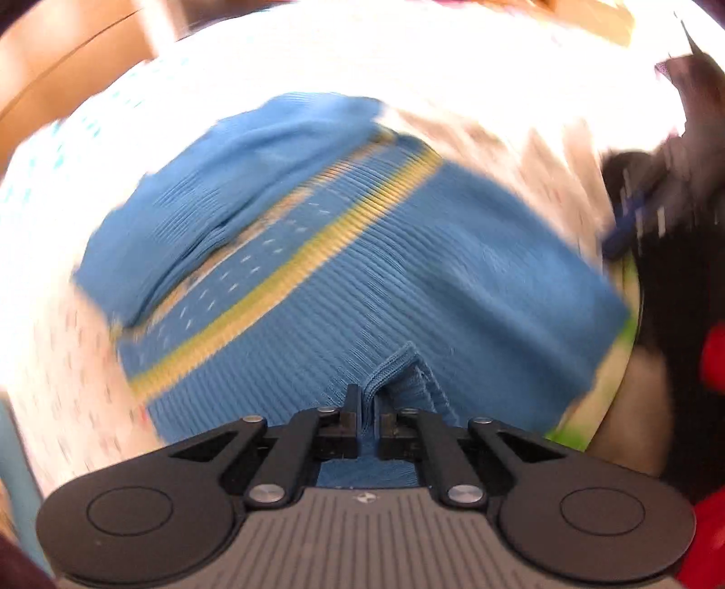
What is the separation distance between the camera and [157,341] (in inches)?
8.56

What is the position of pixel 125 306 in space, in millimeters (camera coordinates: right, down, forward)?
(-197, -7, 228)

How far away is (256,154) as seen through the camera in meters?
0.286

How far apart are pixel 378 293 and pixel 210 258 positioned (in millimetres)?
140

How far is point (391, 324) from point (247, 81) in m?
0.486

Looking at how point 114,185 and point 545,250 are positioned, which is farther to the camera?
point 114,185

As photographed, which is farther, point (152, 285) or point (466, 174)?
point (466, 174)

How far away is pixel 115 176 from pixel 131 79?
71.1cm

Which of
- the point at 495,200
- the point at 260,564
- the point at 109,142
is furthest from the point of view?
the point at 109,142

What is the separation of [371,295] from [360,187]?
10.8cm

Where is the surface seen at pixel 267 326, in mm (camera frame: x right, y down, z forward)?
(-64, 8, 216)

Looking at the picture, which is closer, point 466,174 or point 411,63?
point 466,174

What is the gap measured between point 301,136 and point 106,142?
0.464m

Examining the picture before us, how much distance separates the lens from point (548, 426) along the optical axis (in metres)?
0.177

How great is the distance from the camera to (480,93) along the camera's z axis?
347mm

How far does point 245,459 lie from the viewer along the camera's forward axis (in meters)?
0.075

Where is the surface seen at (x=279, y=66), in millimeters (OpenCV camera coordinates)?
(-139, -406, 429)

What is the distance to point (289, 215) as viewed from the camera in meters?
0.262

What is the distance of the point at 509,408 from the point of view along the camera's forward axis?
0.601ft

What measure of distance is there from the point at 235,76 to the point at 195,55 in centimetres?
41.1

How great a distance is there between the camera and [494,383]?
0.622 feet

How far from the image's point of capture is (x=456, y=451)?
0.252 feet

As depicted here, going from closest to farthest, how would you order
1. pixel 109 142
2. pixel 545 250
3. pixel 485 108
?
pixel 545 250, pixel 485 108, pixel 109 142
